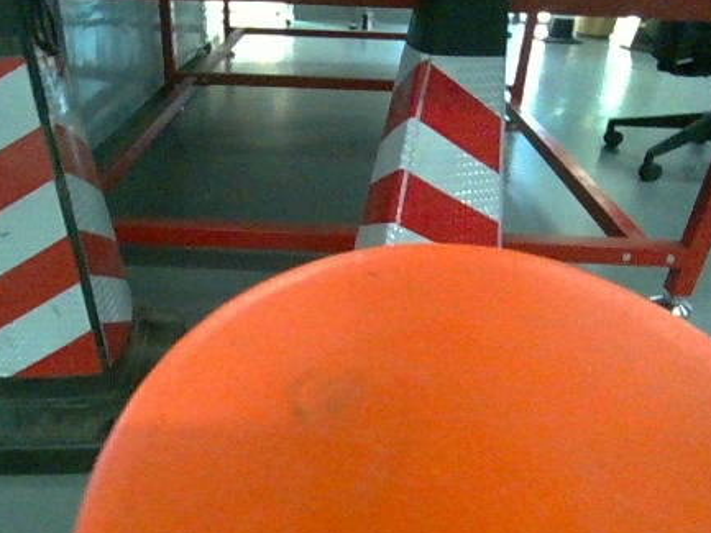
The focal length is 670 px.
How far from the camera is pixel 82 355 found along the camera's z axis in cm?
85.4

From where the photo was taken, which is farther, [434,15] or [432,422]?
[434,15]

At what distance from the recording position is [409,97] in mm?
828

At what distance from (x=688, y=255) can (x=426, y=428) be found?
1.333m

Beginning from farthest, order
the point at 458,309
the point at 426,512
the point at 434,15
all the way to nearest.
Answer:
the point at 434,15, the point at 458,309, the point at 426,512

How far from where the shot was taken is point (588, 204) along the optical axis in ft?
4.989

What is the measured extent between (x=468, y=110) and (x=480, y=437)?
785mm

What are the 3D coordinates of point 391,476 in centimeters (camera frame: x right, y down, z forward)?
(0.4, 2.4, 7.4)

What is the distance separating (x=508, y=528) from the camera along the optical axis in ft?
0.231

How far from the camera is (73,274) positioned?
81.8 centimetres

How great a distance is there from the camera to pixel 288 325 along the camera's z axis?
0.310 ft

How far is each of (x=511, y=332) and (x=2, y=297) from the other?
2.812 feet

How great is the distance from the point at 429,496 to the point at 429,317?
0.091 ft

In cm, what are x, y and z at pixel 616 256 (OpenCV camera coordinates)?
(48.1, -1.7, 126.4)

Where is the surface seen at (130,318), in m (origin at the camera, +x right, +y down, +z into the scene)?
(-0.340, 0.079, 0.978)

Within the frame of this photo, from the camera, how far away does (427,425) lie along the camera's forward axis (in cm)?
7.9

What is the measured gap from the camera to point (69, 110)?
2.676 feet

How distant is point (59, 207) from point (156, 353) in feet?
0.929

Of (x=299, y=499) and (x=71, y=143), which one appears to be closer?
(x=299, y=499)

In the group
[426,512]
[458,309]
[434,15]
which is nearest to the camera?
[426,512]

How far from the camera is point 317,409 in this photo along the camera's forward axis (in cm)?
8.1

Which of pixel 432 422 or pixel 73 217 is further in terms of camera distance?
pixel 73 217

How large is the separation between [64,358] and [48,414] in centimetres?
8.0
